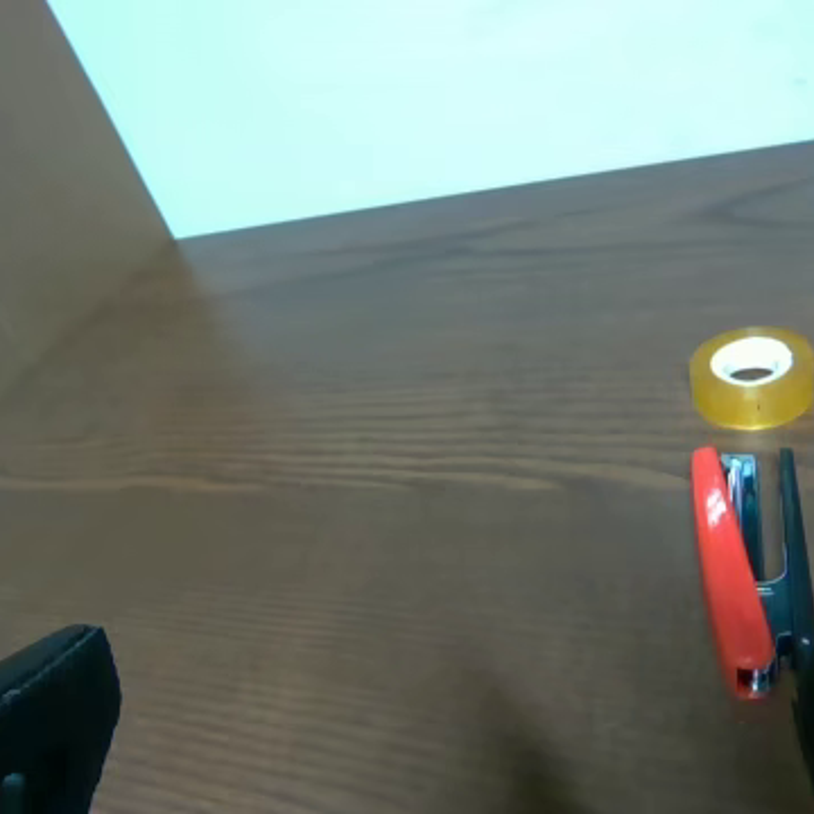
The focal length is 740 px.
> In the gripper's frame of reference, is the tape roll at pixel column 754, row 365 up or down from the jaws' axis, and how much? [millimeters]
Shift 61 mm down.
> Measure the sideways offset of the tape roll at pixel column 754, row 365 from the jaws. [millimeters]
Estimate: 142 mm right.
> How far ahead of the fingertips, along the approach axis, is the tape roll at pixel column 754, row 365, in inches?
9.7 in or so.
